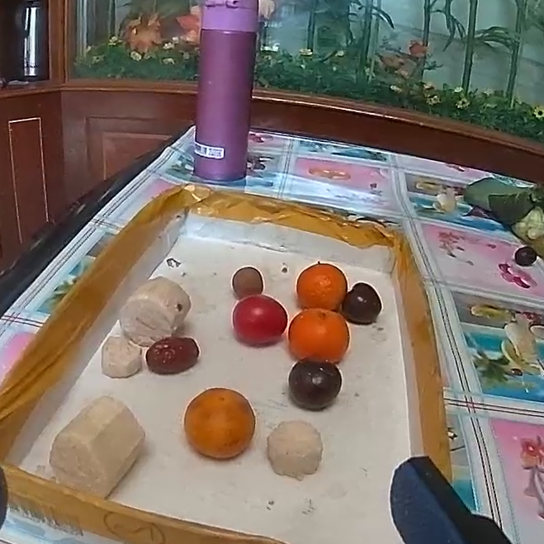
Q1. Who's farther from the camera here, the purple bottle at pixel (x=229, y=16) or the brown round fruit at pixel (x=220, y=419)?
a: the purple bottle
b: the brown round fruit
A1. a

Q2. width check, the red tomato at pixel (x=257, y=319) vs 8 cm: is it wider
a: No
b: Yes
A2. a

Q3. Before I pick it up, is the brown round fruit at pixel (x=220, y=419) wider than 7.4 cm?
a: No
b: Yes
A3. a

